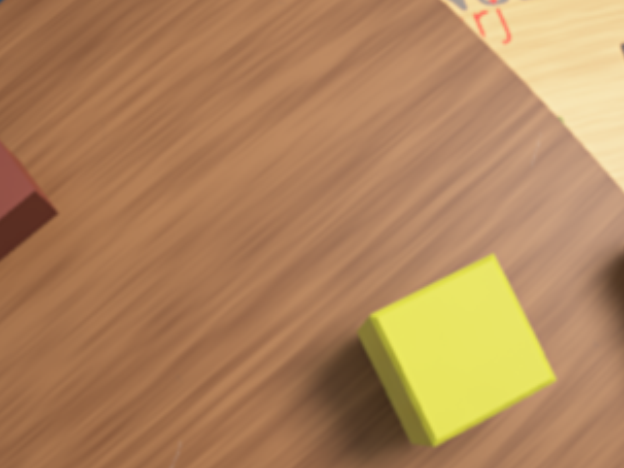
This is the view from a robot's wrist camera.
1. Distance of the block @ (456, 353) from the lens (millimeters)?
around 202 mm
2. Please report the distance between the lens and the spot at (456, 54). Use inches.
around 10.4 in
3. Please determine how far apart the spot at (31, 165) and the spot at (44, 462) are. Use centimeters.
around 9.7 cm
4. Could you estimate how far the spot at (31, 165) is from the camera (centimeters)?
around 25.0 cm
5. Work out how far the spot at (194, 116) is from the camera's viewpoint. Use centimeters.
around 25.6 cm
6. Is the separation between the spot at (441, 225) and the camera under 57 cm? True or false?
true
